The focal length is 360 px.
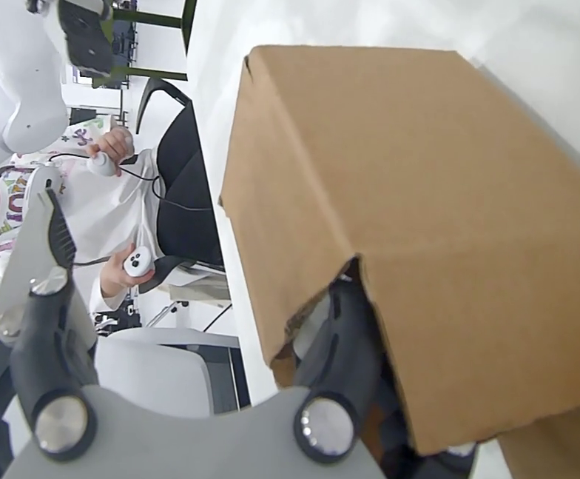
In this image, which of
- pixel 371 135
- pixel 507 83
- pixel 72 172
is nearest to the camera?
pixel 371 135

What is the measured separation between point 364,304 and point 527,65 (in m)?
0.10

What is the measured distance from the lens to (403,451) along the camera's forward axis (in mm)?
81

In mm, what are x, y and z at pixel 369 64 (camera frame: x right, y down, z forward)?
(29, -63, 124)

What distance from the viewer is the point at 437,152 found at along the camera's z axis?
0.10 meters

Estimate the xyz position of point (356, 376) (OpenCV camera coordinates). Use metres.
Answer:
(0.012, 0.024, 0.072)

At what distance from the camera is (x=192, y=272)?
0.86 metres

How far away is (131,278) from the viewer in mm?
763

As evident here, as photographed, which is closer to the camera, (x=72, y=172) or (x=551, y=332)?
(x=551, y=332)

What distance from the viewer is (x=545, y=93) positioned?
4.68 inches

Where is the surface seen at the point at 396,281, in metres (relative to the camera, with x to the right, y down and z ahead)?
(0.022, 0.008, 0.083)

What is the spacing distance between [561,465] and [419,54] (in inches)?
5.65

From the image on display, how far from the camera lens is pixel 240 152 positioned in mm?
131

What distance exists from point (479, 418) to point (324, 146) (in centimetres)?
6.7

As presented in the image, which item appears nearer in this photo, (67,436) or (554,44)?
(67,436)

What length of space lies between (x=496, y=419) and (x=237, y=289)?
339mm

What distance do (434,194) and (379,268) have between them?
27mm

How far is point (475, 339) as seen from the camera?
0.280 feet

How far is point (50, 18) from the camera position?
0.405 feet

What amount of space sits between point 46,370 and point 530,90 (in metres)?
0.16

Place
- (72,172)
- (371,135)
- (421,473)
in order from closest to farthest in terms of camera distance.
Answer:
(421,473) → (371,135) → (72,172)

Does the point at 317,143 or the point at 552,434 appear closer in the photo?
the point at 317,143

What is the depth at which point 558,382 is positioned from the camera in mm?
91
